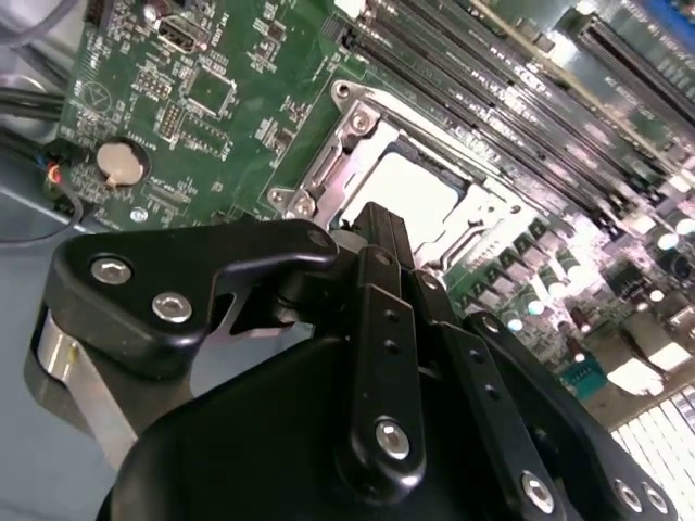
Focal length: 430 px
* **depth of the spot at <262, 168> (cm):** 19.2
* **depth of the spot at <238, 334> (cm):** 10.2
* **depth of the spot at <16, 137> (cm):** 20.5
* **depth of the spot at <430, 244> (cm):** 20.2
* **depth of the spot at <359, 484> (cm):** 5.9
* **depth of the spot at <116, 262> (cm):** 7.5
